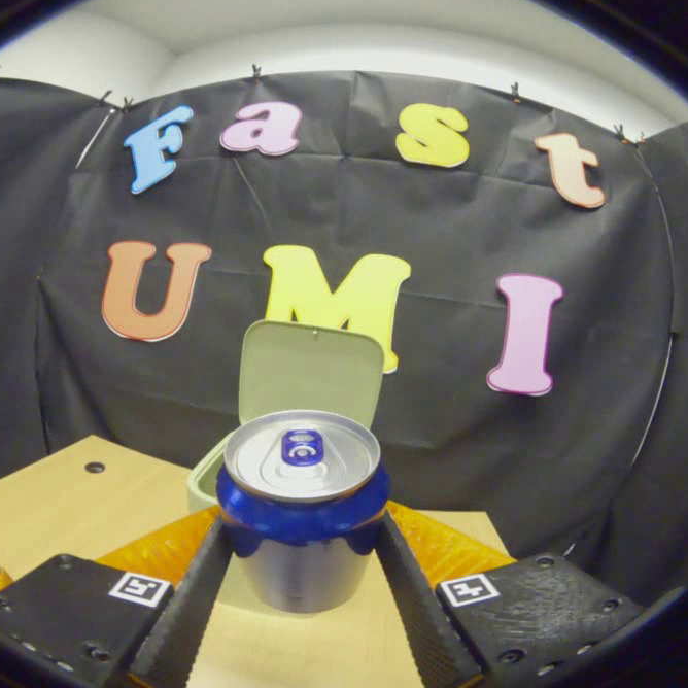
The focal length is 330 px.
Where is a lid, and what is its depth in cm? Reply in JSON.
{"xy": [311, 367], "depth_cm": 43.2}
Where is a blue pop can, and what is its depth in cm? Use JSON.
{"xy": [302, 477], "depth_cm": 10.3}
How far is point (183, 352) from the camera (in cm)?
78.5
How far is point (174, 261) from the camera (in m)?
0.771
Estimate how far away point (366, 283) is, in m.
0.715
